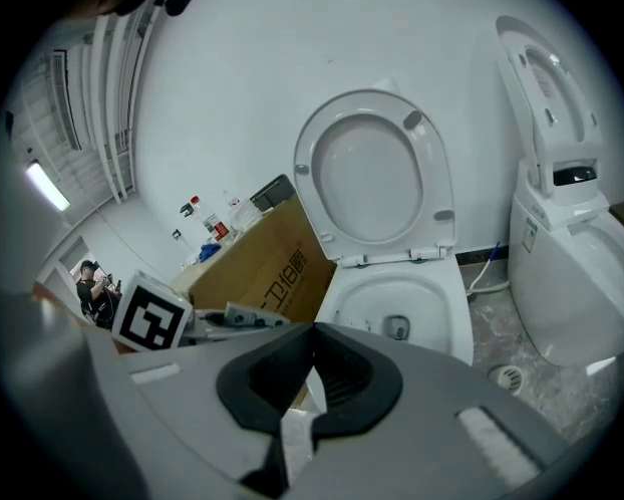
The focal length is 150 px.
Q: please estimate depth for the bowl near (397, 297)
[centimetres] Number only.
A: 41.1
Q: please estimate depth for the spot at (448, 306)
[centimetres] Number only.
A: 23.3
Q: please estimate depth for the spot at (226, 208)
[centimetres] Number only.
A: 105.8
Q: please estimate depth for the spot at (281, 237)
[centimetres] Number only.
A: 57.0
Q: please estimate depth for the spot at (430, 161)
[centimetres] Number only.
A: 21.5
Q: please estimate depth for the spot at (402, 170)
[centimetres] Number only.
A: 26.2
